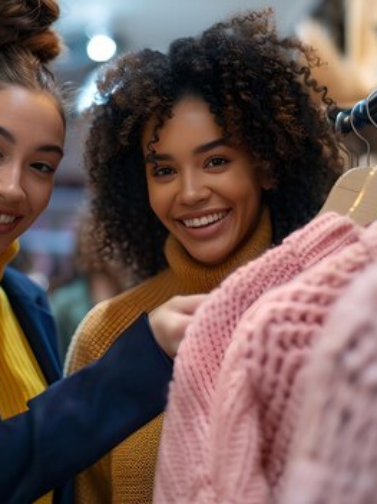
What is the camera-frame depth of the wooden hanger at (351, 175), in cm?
95.4
